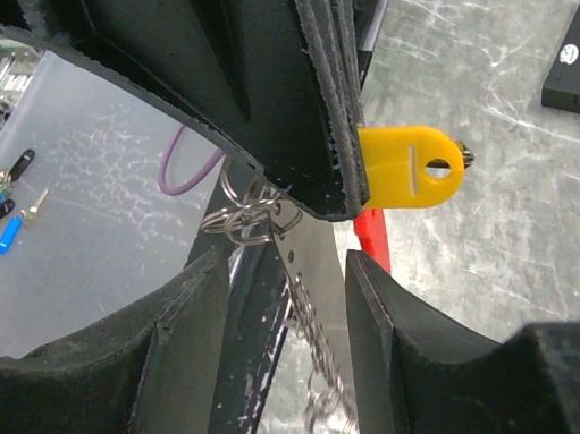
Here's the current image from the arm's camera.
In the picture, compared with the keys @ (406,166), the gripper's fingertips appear lower.
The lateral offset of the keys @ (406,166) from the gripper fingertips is 31 millimetres to the right.
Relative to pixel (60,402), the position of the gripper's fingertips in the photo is higher.
